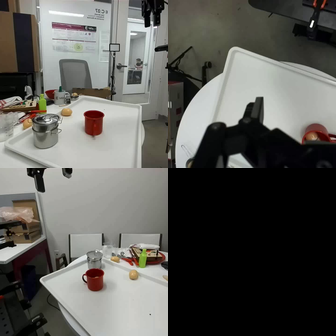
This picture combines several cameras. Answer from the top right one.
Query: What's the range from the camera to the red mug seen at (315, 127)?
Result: 54.7 cm.
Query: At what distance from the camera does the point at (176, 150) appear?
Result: 87.3 cm.
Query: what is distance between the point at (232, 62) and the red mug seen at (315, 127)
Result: 38.9 cm.
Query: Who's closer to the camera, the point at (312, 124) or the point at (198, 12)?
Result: The point at (312, 124).
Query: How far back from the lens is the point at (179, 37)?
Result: 181.2 cm.
